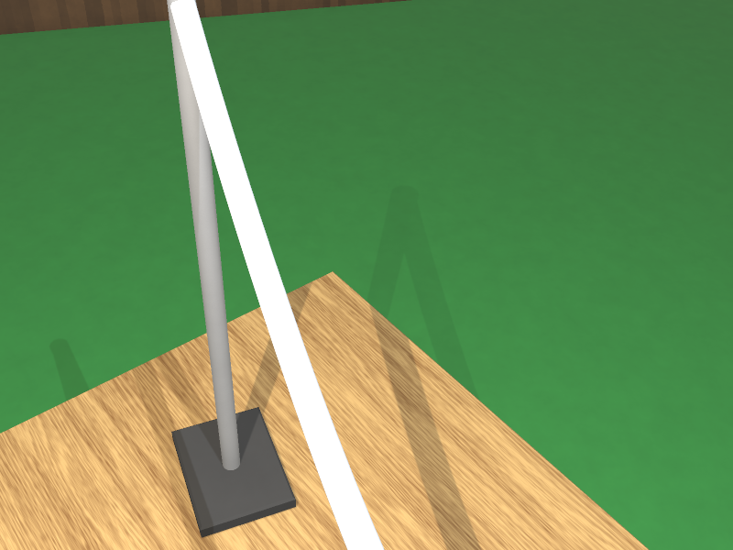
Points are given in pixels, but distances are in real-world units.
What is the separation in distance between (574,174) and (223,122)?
7.171 ft

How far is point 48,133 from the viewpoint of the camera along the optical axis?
2.513 metres

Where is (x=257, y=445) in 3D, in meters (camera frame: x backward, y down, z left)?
(-0.720, 0.149, 0.096)

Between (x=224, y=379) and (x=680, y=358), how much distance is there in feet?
5.064

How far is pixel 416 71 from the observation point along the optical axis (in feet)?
9.592

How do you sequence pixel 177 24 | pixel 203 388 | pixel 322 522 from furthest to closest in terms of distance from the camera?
pixel 203 388 > pixel 322 522 > pixel 177 24

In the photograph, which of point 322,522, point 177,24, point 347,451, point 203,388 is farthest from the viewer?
point 203,388

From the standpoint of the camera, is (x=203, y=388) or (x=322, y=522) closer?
(x=322, y=522)

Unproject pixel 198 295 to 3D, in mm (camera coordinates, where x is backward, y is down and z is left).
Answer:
(-2001, 50, 411)

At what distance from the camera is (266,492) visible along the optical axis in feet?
2.245

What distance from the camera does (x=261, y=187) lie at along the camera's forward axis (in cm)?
235.0

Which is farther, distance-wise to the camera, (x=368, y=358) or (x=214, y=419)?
(x=368, y=358)

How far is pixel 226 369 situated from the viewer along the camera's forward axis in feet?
2.028

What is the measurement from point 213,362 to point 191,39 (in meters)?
0.267

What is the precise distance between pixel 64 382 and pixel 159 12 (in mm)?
1820

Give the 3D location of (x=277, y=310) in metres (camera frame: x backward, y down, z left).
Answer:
(-0.378, 0.016, 0.041)

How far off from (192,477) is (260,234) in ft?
1.203

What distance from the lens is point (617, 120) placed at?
272.4cm

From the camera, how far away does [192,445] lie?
0.716m

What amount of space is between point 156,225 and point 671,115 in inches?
68.40

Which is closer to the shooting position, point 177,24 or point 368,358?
point 177,24

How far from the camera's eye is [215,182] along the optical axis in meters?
2.357

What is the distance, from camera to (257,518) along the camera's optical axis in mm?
679
